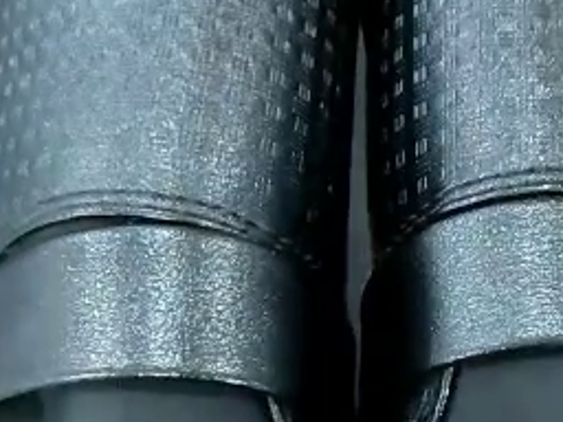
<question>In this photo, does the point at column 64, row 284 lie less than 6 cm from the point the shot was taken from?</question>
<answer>No.</answer>
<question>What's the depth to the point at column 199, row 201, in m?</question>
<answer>Its depth is about 0.112 m.</answer>
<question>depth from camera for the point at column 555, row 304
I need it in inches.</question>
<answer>That's 3.9 in.</answer>
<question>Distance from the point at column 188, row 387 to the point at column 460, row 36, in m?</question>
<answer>The distance is about 0.067 m.</answer>
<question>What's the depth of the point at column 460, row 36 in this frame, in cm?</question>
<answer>It's 12.1 cm away.</answer>
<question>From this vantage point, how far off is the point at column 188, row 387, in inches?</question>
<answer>It's 4.0 in away.</answer>
